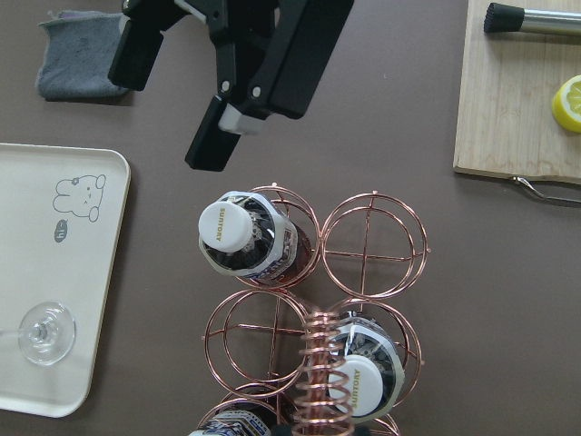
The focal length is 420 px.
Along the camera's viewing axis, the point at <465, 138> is 47.5 centimeters out.
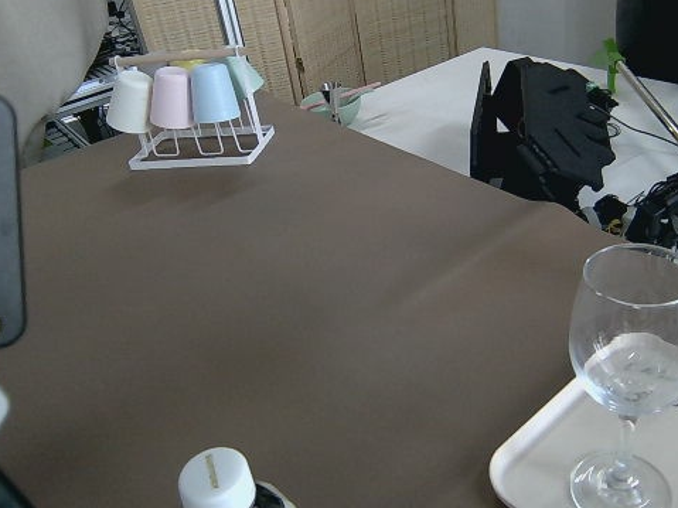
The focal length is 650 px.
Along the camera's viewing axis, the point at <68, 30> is 171.6 centimeters out.
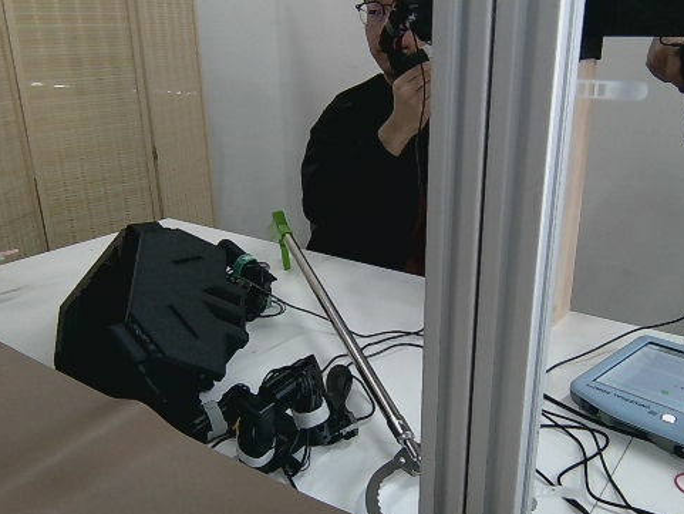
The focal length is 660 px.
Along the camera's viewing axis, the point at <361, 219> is 137.3 centimeters out.
